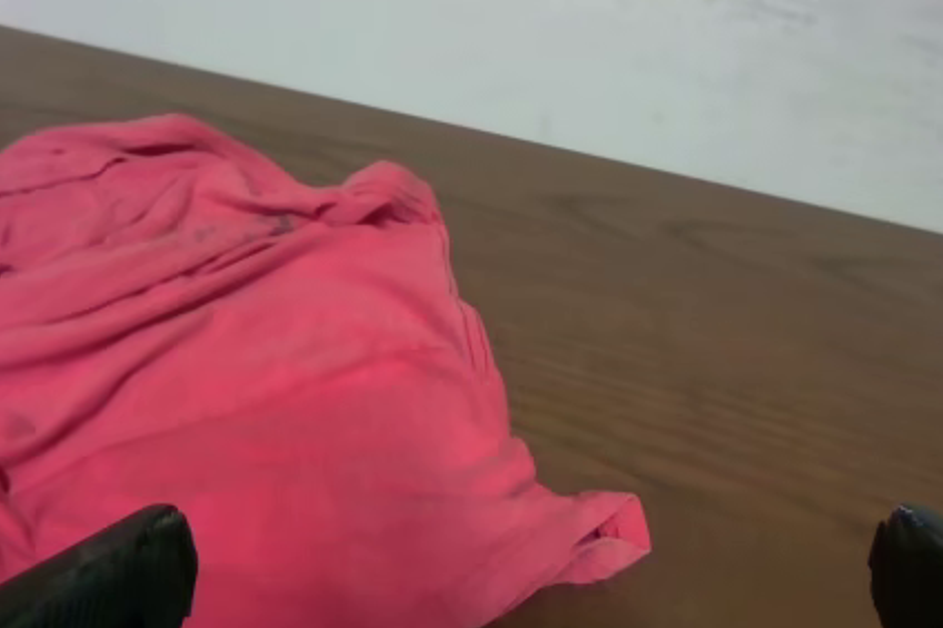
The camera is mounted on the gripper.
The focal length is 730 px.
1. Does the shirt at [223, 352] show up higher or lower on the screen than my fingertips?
higher
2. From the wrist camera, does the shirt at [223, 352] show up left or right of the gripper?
left
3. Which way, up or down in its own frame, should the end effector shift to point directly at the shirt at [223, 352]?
down
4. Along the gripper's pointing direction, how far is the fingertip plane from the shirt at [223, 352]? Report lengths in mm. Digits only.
219
